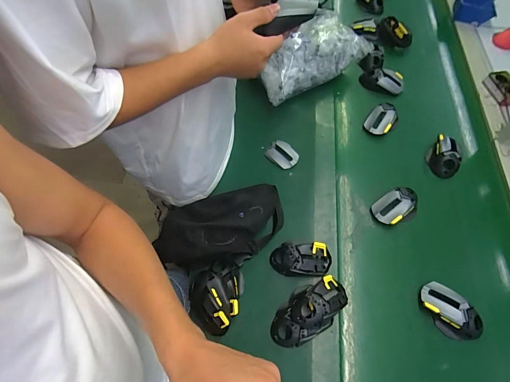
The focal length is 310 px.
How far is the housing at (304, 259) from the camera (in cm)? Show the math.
Edges: (269, 259), (331, 258)
Physical size ≈ 12.7 cm
Size in pixels = √((331 − 269)² + (259 − 258)²) = 62 px
Distance = focal length × physical size ÷ size in pixels = 310 × 12.7 ÷ 62 = 63.5 cm
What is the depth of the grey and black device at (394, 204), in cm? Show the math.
Edges: (376, 220), (414, 191)
Physical size ≈ 10.5 cm
Size in pixels = √((414 − 376)² + (220 − 191)²) = 48 px
Distance = focal length × physical size ÷ size in pixels = 310 × 10.5 ÷ 48 = 67.8 cm
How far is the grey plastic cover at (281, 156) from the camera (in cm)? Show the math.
Edges: (271, 143), (295, 165)
Physical size ≈ 8.0 cm
Size in pixels = √((295 − 271)² + (165 − 143)²) = 33 px
Distance = focal length × physical size ÷ size in pixels = 310 × 8.0 ÷ 33 = 75.2 cm
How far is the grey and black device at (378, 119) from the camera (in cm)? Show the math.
Edges: (392, 104), (371, 134)
Physical size ≈ 9.3 cm
Size in pixels = √((392 − 371)² + (134 − 104)²) = 37 px
Distance = focal length × physical size ÷ size in pixels = 310 × 9.3 ÷ 37 = 77.9 cm
